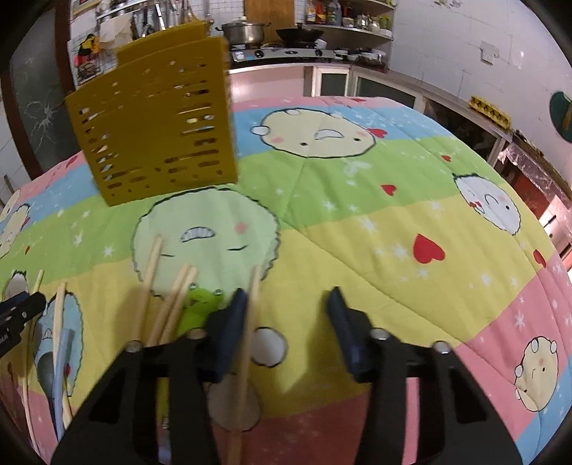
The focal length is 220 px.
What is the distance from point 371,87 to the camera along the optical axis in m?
1.101

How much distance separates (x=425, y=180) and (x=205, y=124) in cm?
20.8

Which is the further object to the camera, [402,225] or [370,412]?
[402,225]

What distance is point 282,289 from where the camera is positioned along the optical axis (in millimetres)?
125

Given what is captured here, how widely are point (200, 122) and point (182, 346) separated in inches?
6.11

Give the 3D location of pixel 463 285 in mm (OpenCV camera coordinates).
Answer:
(124, 36, 116)

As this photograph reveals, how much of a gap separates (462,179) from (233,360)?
27.6 centimetres

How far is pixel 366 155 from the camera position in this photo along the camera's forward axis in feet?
0.688

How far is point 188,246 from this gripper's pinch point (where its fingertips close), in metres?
0.076

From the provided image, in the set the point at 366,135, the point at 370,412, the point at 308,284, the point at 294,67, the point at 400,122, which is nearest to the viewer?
the point at 370,412

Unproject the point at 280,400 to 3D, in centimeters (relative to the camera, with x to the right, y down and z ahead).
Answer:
(-0.3, 8.0, 8.4)

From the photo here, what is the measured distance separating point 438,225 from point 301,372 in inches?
5.81

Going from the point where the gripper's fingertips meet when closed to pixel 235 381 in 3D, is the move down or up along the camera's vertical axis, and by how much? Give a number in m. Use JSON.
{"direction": "down", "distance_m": 0.037}

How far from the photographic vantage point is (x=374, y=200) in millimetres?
167

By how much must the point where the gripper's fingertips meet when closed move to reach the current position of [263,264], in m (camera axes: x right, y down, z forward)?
(-0.015, -0.018, 0.007)

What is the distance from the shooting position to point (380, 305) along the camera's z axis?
115mm

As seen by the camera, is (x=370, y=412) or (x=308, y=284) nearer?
(x=370, y=412)

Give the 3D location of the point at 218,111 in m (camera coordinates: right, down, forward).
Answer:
(-0.053, -0.095, 0.145)

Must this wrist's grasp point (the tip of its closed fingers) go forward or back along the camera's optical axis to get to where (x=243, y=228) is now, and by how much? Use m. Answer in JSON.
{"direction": "forward", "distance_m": 0.026}

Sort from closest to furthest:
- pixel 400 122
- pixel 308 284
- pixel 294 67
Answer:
pixel 308 284 → pixel 400 122 → pixel 294 67

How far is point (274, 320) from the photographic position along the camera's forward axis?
112mm

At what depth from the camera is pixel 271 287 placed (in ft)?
0.413

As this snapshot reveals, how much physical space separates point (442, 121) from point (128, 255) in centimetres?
156.0

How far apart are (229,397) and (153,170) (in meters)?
0.185

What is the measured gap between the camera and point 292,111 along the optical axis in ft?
0.940

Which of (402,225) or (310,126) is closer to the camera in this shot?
(402,225)

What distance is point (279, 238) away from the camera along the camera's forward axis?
0.148m
